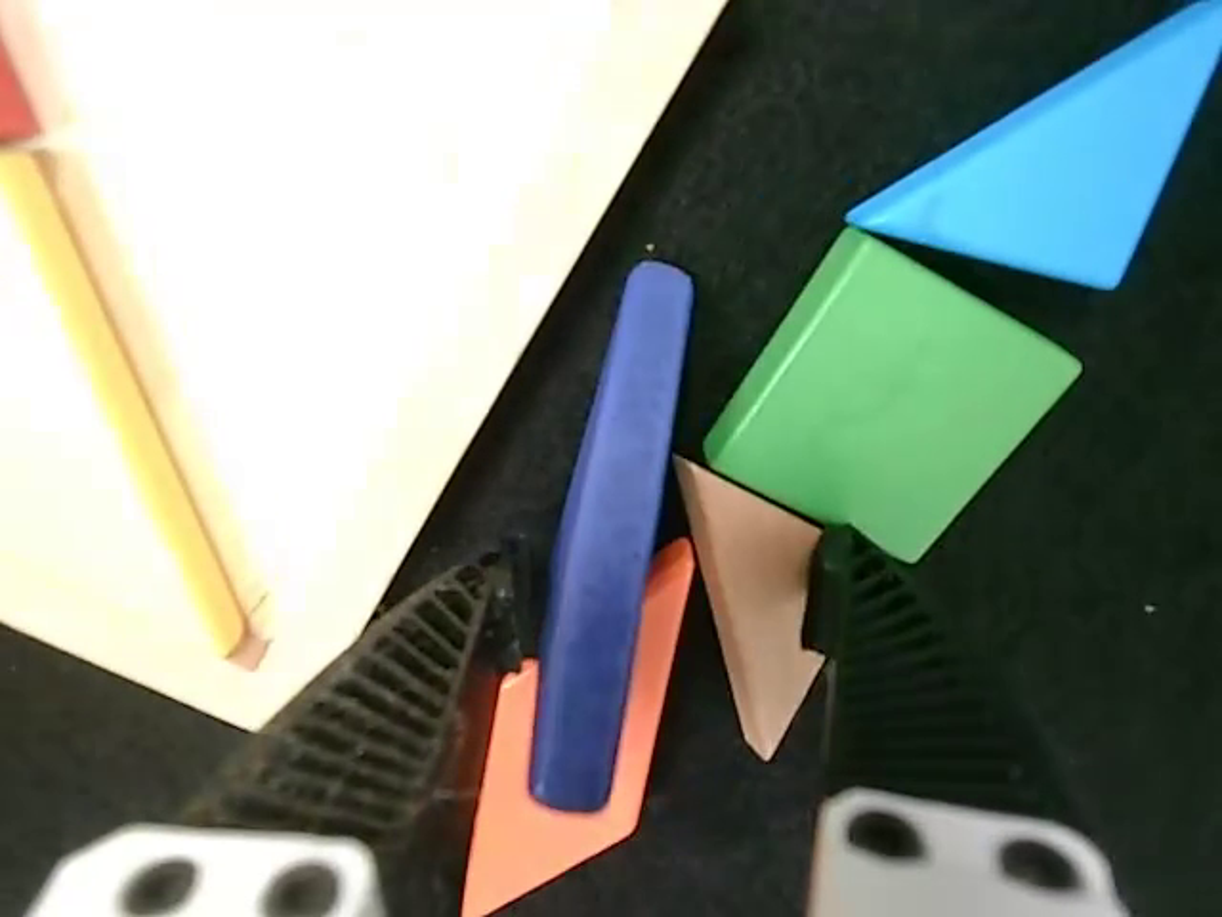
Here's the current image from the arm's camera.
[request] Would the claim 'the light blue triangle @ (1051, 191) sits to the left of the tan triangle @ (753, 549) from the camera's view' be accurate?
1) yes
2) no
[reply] 2) no
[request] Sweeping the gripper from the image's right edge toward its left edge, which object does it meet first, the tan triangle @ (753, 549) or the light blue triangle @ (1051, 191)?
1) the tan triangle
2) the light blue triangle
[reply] 2) the light blue triangle
